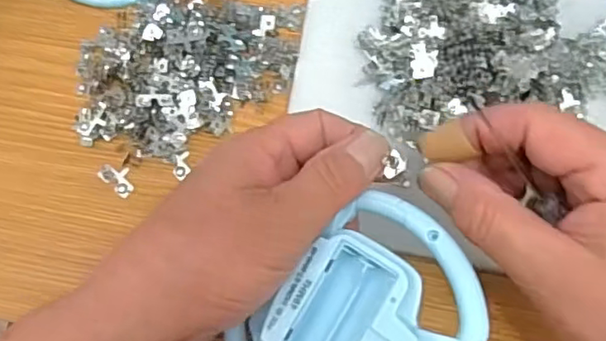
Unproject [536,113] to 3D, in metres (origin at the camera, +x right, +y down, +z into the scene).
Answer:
(0.087, -0.022, 0.237)

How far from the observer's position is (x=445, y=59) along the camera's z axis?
1.059 ft

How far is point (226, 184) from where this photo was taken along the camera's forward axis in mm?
228

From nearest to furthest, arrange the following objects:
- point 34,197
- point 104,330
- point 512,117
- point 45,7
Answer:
point 104,330 → point 512,117 → point 34,197 → point 45,7

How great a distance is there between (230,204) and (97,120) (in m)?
0.129

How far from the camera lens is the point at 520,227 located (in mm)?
229

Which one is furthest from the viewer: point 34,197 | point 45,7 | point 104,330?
point 45,7

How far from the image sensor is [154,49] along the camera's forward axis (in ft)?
1.060

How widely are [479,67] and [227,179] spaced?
0.161 meters

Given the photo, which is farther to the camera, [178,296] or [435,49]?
[435,49]

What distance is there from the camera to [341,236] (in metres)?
0.239

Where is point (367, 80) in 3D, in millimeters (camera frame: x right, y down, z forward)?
(35, -51, 334)

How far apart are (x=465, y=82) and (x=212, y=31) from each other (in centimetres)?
14.0

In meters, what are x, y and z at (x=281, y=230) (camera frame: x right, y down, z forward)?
(-0.009, 0.022, 0.226)

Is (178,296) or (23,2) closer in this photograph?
(178,296)

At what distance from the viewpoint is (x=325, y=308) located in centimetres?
24.5

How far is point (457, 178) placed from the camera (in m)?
0.245

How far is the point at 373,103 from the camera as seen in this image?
0.331 m

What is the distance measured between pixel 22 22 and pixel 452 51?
0.250m

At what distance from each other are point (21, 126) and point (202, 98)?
0.105 metres

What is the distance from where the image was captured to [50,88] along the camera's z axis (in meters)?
0.323

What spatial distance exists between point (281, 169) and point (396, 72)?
112 millimetres
